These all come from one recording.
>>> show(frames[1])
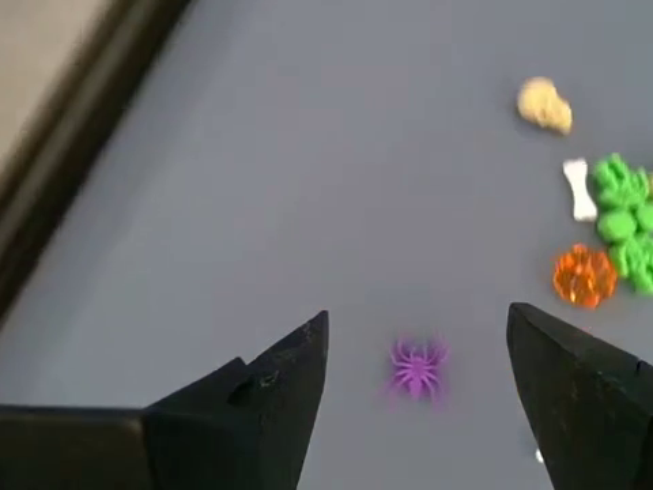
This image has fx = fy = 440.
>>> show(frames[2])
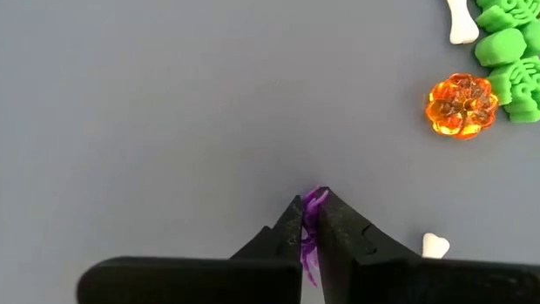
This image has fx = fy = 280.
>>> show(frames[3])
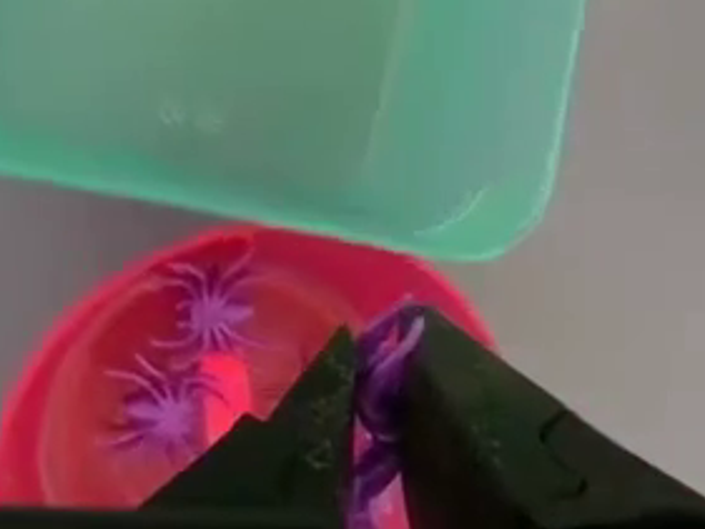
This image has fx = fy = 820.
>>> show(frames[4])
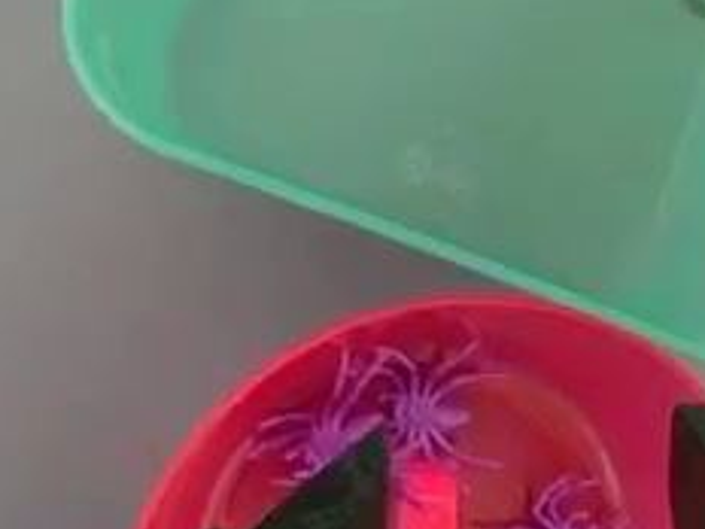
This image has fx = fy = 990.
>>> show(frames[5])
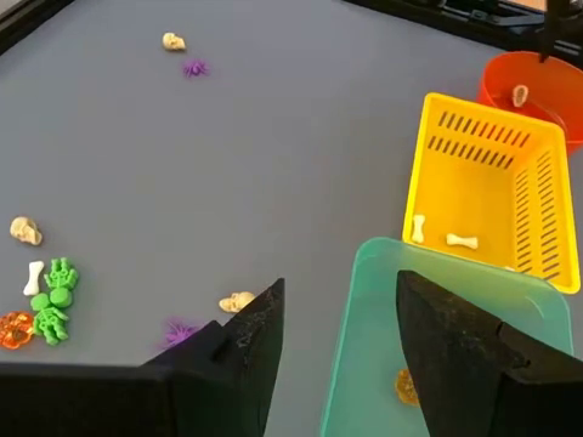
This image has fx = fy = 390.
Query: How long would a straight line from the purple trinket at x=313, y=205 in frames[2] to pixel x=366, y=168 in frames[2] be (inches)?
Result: 1.2 inches
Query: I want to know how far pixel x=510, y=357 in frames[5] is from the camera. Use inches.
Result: 2.4 inches
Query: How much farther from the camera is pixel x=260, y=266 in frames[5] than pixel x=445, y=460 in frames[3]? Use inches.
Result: 8.7 inches
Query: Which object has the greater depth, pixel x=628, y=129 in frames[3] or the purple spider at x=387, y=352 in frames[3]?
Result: pixel x=628, y=129 in frames[3]
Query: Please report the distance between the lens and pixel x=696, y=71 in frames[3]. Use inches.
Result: 10.4 inches
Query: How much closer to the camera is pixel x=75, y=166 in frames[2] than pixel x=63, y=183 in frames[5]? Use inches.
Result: 8.4 inches
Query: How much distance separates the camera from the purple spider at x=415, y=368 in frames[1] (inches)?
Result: 6.7 inches
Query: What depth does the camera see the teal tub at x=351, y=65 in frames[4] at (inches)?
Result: 7.9 inches
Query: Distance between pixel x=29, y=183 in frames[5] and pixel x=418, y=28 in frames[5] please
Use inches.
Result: 17.3 inches
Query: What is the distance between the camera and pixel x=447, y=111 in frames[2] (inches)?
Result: 4.0 inches
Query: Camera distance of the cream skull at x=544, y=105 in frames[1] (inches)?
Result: 6.9 inches
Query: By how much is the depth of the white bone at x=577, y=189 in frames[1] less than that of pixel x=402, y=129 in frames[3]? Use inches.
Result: 1.5 inches
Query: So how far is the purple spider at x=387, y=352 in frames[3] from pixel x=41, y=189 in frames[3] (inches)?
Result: 4.9 inches
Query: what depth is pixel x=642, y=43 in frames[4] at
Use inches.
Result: 8.4 inches
